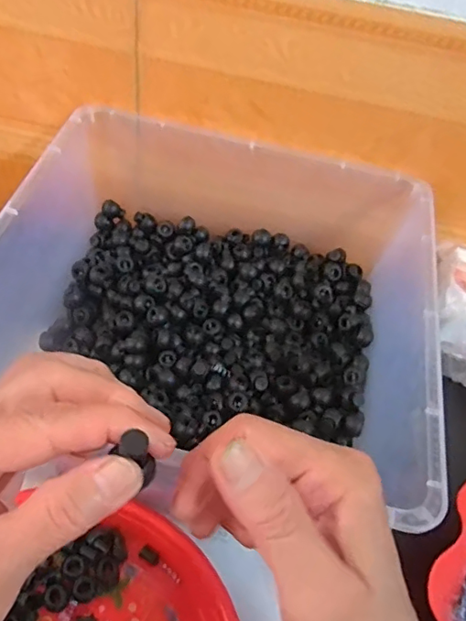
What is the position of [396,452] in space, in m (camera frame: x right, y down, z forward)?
(0.099, 0.087, 0.327)

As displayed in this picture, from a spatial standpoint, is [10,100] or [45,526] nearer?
[45,526]

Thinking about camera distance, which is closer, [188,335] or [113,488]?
[113,488]

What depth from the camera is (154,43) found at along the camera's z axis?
420mm

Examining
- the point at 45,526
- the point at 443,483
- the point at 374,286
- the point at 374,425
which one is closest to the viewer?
the point at 45,526

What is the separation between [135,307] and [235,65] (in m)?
0.198

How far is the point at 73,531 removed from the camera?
16.3 cm

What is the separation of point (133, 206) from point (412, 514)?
1.234 feet

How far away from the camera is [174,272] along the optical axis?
1.561ft

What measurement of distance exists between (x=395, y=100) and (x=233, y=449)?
0.342 m

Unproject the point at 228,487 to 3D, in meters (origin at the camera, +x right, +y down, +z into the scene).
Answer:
(-0.002, 0.055, 0.161)

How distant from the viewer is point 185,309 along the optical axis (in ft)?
1.458

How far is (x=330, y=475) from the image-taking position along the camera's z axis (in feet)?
0.626

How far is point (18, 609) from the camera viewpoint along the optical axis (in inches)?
12.67

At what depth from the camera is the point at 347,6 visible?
1.248ft

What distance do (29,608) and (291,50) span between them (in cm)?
42.5

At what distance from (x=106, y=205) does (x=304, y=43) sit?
21.7 centimetres

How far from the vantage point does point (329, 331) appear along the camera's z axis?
459mm

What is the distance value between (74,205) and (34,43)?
0.130 m

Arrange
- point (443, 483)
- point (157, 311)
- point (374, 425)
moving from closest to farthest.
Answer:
point (443, 483) → point (374, 425) → point (157, 311)

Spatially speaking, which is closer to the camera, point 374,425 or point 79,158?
point 374,425

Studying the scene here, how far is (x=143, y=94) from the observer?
1.491ft

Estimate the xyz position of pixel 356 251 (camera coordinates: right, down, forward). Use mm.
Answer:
(112, -53, 507)
